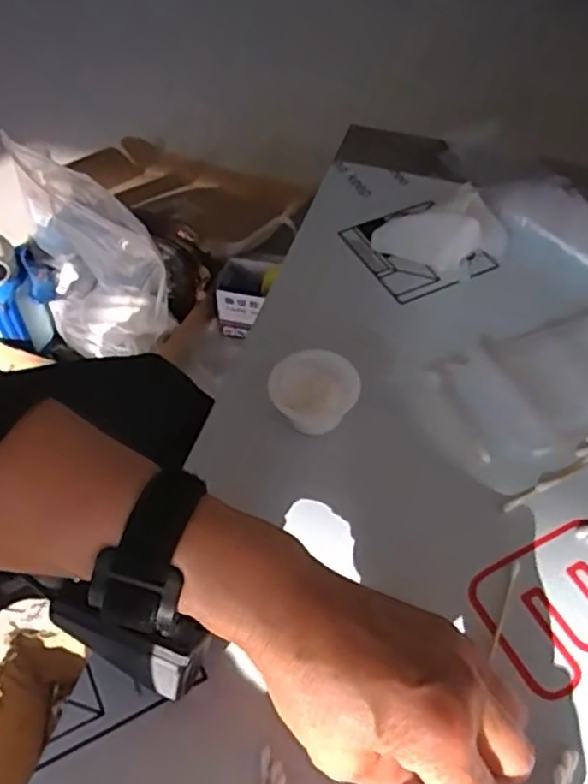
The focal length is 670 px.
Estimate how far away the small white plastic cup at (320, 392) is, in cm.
41.8
